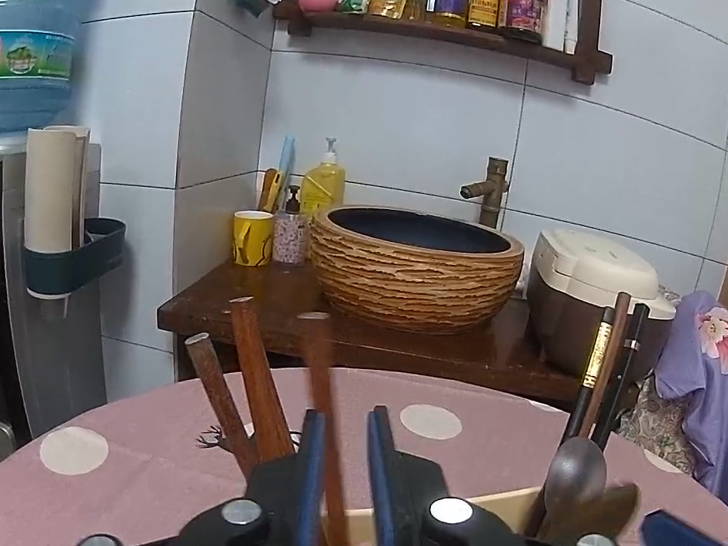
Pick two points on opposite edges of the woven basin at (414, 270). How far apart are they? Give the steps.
True size ≈ 34.0 cm
Edge pixels: (310, 254), (514, 289)
Apparent size = √((514 - 310)² + (289 - 254)²) = 207 px
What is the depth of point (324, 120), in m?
1.027
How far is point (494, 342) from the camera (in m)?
0.738
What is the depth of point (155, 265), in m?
0.763
